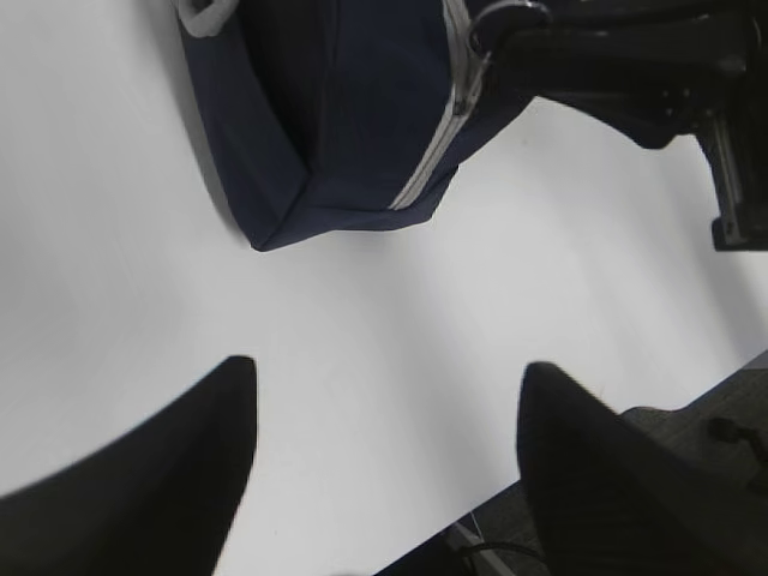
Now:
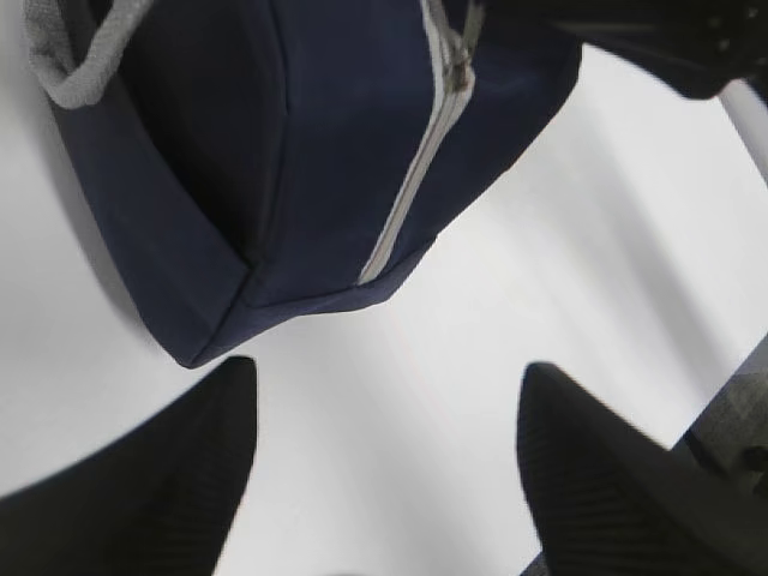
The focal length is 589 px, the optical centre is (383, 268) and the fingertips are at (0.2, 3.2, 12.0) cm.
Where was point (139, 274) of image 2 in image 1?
[235, 168]
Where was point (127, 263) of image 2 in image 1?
[227, 160]
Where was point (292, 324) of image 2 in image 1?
[345, 233]
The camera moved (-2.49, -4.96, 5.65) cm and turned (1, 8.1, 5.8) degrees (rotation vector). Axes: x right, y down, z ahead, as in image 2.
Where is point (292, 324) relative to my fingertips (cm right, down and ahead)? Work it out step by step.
Match in image 1: (345, 233)
Lens distortion: small
Corrected for the turn = (345, 233) rotated by (-1, -8.1, -5.8) degrees = (257, 251)
Disparity in y = 251 − 324 = -73 px
Pixels from centre = 251 − 268 = -17 px
Depth = (focal length × move down − pixels from centre × move ahead) / disparity = (589 × (-4.96) − (-17) × 5.65) / (-73) = (-2921.44 − (-96.05)) / (-73) = -2825.39 / (-73) = 38.7 cm
Right of the camera = (x − centre x) × depth / focal length = (292 − 383) × 38.7 / 589 = -6.0 cm
Down from the camera = (y − centre y) × depth / focal length = (324 − 268) × 38.7 / 589 = 3.7 cm
From the fingertips = (right, down, depth) − fingertips = (-6.0, 3.7, 38.7) − (0.2, 3.2, 12.0) = (-6.2, 0.5, 26.7) cm
Between the fingers? no
